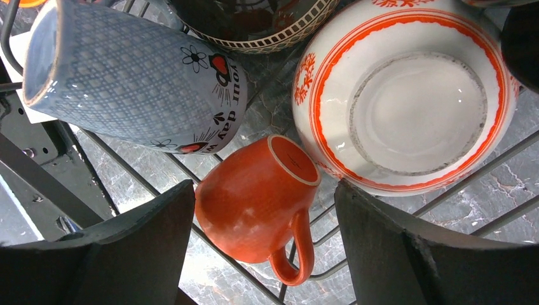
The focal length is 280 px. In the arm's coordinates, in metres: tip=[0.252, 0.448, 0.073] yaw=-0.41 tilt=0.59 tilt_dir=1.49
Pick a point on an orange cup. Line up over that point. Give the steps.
Orange cup: at (255, 192)
Spot straight below the gripper: (265, 184)
Error right in the image ≈ -0.001 m
Error up in the image ≈ 0.003 m
Image right, in the arm's axes = (cos(yaw), sin(yaw)) = (cos(-0.41), sin(-0.41)) = (0.917, -0.399)
Image up, in the arm's axes = (-sin(yaw), cos(yaw)) = (0.399, 0.917)
Move = error right × image right + error up × image up = -0.001 × (0.917, -0.399) + 0.003 × (0.399, 0.917) = (0.000, 0.003) m
Goal = tip + move = (0.252, 0.448) + (0.000, 0.003) = (0.252, 0.451) m
Distance to move = √(0.000² + 0.003²) = 0.003 m
Lined up to begin with (within 0.02 m)? 0.003 < 0.02, so yes
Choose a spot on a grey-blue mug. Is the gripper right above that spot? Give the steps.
Grey-blue mug: at (124, 76)
Spot straight below the gripper: (265, 184)
Error right in the image ≈ -0.052 m
Error up in the image ≈ 0.058 m
Image right, in the arm's axes = (cos(yaw), sin(yaw)) = (cos(-0.41), sin(-0.41)) = (0.917, -0.399)
Image up, in the arm's axes = (-sin(yaw), cos(yaw)) = (0.399, 0.917)
Move = error right × image right + error up × image up = -0.052 × (0.917, -0.399) + 0.058 × (0.399, 0.917) = (-0.025, 0.074) m
Goal = tip + move = (0.252, 0.448) + (-0.025, 0.074) = (0.227, 0.522) m
Distance to move = √((-0.025)² + 0.074²) = 0.078 m
Lined up (within 0.02 m)? 0.078 ≥ 0.02, so no
